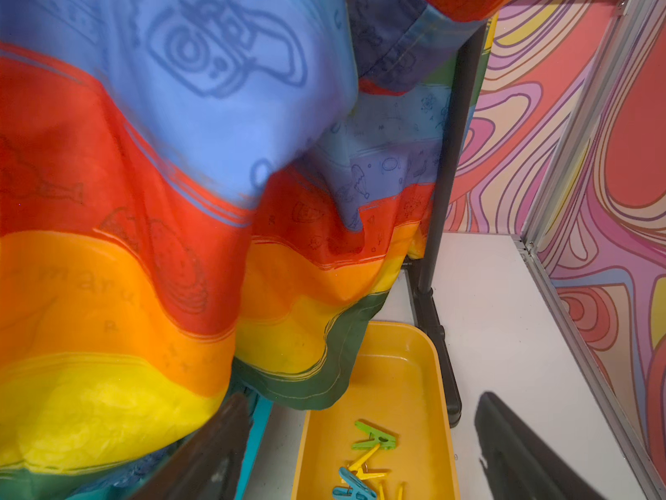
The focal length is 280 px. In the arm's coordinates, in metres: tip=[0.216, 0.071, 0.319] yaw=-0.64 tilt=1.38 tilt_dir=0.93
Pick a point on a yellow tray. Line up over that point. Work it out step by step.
Yellow tray: at (393, 396)
Going straight down, the gripper lands: below the image
Offset right in the image ≈ 0.044 m
Offset up in the image ≈ 0.155 m
Image right, in the arm's axes = (cos(yaw), sin(yaw)) = (cos(-0.64), sin(-0.64)) = (0.802, -0.597)
Image up, in the arm's axes = (-sin(yaw), cos(yaw)) = (0.597, 0.802)
Move = offset right × image right + offset up × image up = 0.044 × (0.802, -0.597) + 0.155 × (0.597, 0.802) = (0.128, 0.098) m
Goal = tip + move = (0.216, 0.071) + (0.128, 0.098) = (0.344, 0.169) m
Distance to move = √(0.128² + 0.098²) = 0.161 m
Lined up to begin with (within 0.02 m)? 0.161 ≥ 0.02, so no
